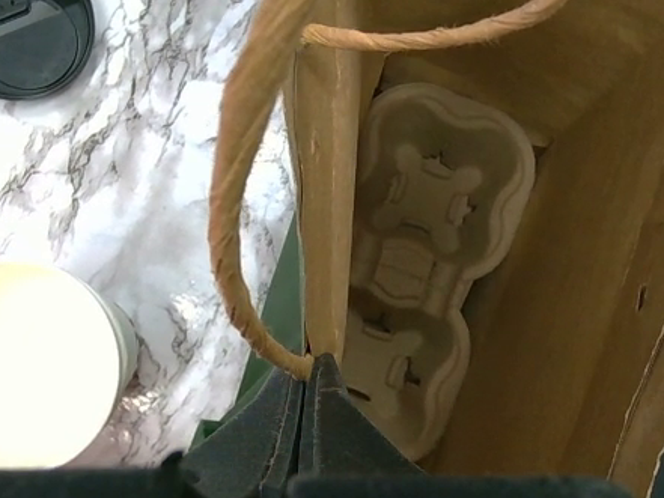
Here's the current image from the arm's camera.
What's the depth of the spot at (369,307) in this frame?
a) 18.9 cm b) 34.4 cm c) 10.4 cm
b) 34.4 cm
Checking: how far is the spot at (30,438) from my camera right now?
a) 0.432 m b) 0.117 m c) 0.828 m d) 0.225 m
d) 0.225 m
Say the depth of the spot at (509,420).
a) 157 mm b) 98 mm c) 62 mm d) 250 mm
d) 250 mm
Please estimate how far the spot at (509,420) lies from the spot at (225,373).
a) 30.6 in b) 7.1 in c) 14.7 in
b) 7.1 in
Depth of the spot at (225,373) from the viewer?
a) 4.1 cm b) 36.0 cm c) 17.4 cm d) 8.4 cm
b) 36.0 cm
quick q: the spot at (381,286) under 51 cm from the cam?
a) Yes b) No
a) Yes
